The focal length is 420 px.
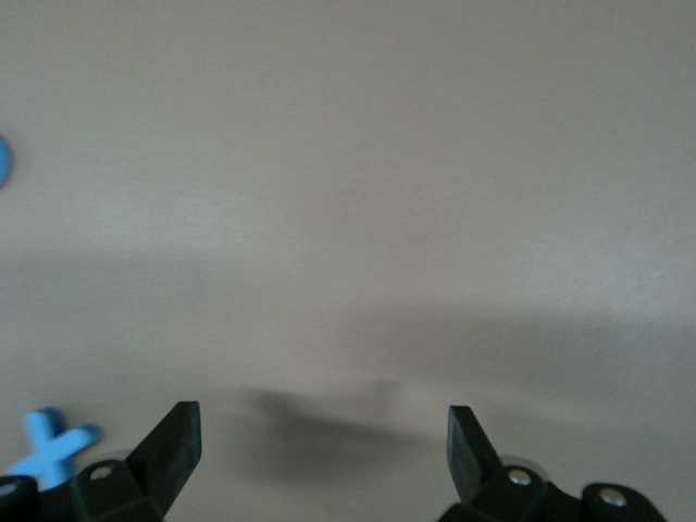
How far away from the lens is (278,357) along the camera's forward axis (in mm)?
185

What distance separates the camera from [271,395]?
185mm

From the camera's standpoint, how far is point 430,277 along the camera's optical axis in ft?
0.602

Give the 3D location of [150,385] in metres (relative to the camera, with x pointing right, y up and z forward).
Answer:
(-0.090, -0.054, 0.188)

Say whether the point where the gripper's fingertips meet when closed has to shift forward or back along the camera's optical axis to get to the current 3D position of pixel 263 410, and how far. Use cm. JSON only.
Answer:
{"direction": "forward", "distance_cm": 2.0}

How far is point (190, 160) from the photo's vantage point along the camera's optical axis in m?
0.191

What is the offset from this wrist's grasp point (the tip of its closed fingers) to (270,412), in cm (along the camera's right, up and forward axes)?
(-2.5, -0.2, 2.0)

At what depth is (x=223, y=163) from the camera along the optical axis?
0.622ft

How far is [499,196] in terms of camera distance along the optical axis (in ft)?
0.601

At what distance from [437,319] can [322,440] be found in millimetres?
73

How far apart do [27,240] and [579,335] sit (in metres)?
0.251

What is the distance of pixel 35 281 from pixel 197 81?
118mm

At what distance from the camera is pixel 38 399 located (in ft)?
0.623

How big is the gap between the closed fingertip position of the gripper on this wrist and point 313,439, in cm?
2.4

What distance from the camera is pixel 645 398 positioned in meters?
0.177

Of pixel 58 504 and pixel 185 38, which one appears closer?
pixel 58 504

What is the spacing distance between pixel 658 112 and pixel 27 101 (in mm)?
285

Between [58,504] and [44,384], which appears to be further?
[44,384]

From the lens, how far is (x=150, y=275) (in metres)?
0.189

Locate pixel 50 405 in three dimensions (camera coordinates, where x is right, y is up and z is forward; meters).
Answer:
(-0.137, -0.063, 0.190)

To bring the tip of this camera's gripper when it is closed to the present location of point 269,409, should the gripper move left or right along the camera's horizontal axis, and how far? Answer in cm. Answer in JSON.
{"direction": "left", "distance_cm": 2.6}

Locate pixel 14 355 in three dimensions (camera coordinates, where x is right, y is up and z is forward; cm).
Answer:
(-15.4, -4.1, 19.1)

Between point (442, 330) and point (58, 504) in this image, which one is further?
point (442, 330)

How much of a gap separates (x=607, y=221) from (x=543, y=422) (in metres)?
0.091

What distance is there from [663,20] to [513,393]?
0.175 metres
